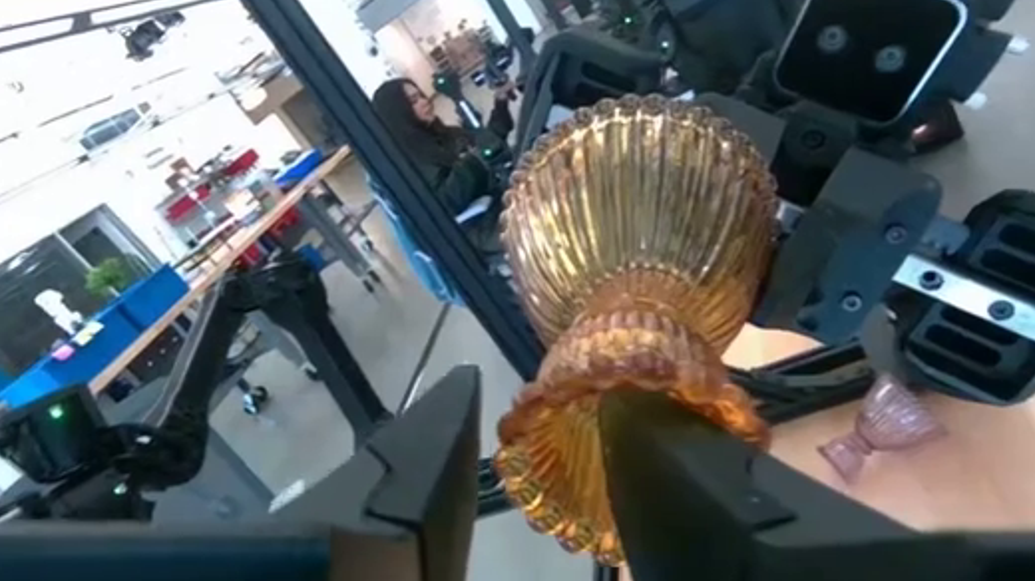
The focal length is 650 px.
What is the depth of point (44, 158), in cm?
413.0
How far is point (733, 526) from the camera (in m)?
0.062
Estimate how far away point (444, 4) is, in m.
4.339
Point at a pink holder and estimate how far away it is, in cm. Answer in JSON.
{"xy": [898, 426], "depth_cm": 54.8}
